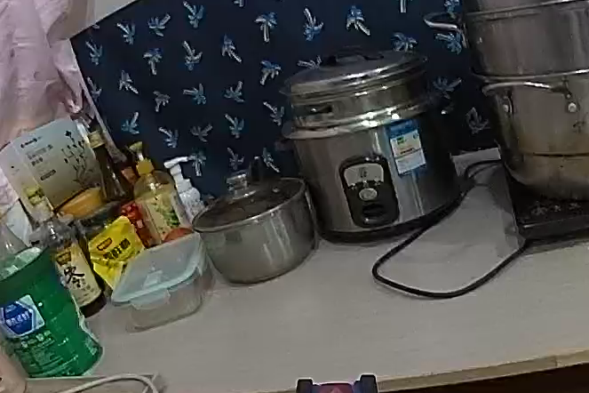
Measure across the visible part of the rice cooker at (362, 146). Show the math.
Physical span ≈ 23.0 cm
Endpoints: (300, 170), (441, 116)
Span in pixels = √((441 − 300)² + (170 − 116)²) = 151 px
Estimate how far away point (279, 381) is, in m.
0.598
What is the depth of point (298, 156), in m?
0.843
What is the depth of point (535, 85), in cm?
59.9
